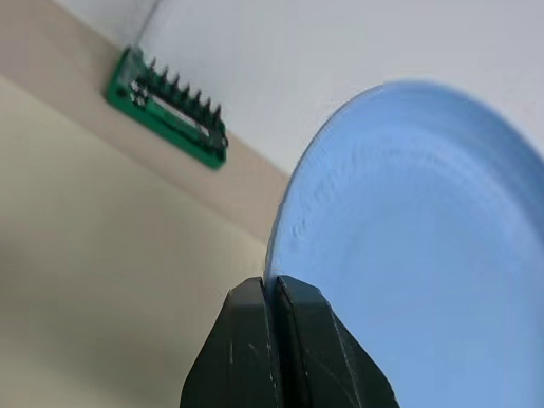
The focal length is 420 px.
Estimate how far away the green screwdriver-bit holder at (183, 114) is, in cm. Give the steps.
Real size ≈ 14.6 cm
Opposite edges: (115, 69), (228, 144)
Apparent size = √((228 - 115)² + (144 - 69)²) = 136 px
Distance from the camera = focal length · real size / apparent size = 420 · 14.6 / 136 = 45.1 cm
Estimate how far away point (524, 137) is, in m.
0.184
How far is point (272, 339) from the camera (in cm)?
7.4
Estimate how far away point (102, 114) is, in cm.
39.2
